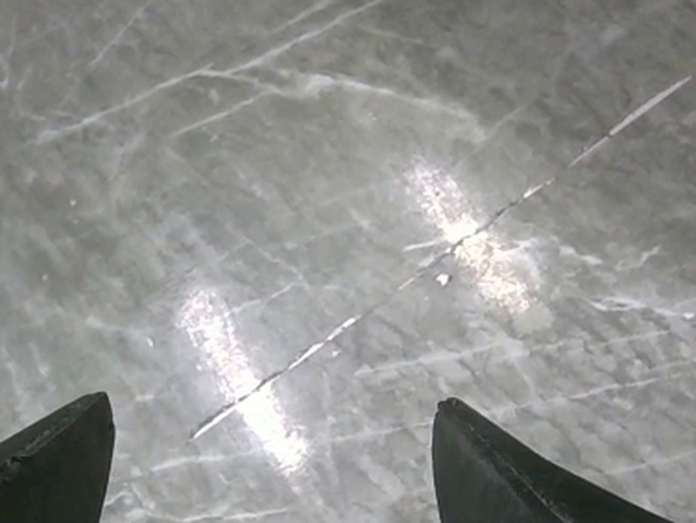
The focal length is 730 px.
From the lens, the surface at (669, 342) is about 31.7 centimeters away.
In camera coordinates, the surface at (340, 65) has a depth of 37.9 centimeters.
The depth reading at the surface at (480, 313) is 33.7 centimeters.
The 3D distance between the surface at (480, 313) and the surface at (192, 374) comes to 14.5 centimeters.
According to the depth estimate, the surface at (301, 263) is 36.2 centimeters from the camera.
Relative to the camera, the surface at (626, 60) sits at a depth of 34.7 centimeters.
